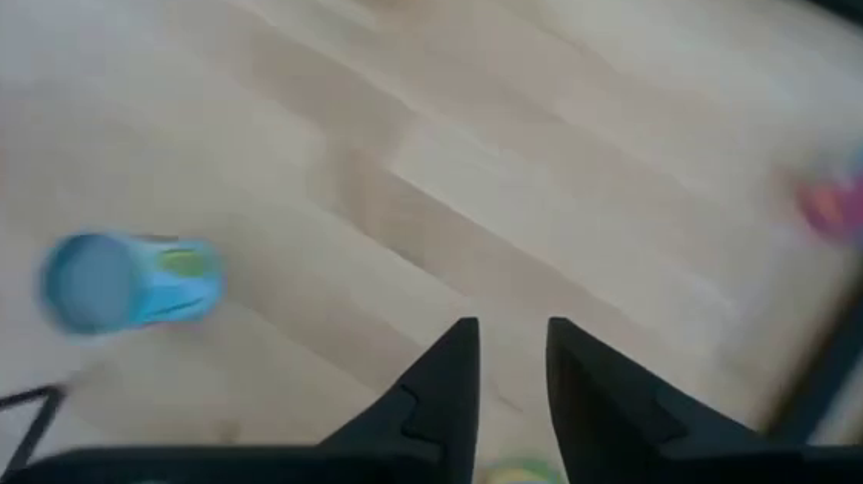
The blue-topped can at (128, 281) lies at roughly 29.2 cm from the camera.
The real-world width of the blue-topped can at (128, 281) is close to 5.5 cm.
